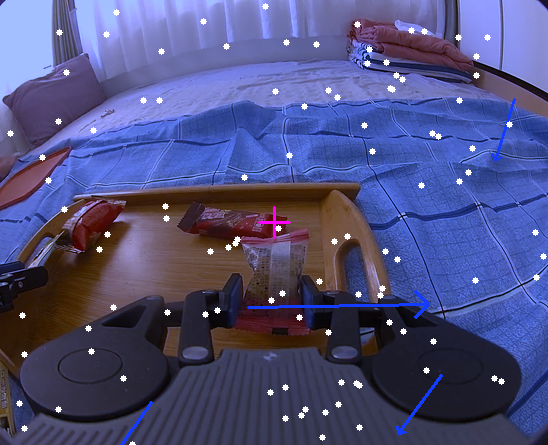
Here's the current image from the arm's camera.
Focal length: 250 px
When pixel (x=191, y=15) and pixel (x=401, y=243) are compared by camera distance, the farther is pixel (x=191, y=15).
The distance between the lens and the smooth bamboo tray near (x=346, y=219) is 20.5 centimeters.
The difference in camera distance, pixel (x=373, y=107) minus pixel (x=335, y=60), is -76.5 centimeters.
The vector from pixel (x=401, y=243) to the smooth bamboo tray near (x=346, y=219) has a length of 5.6 centimeters.
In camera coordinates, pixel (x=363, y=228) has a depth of 18.3 centimeters.
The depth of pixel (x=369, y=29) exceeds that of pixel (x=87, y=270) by 62.0 centimeters.
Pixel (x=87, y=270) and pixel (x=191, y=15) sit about 142.6 centimeters from each other.
